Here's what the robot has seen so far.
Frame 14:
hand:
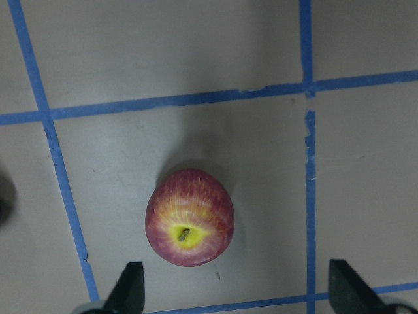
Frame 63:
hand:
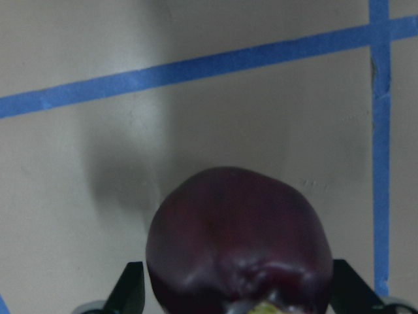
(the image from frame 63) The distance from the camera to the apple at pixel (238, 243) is 11.9 centimeters.
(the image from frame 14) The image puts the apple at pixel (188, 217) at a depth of 24.5 centimeters.
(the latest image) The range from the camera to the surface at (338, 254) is 19.3 centimeters.
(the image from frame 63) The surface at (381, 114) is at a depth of 16.5 centimeters.
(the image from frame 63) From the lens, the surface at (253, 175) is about 15.2 centimeters away.
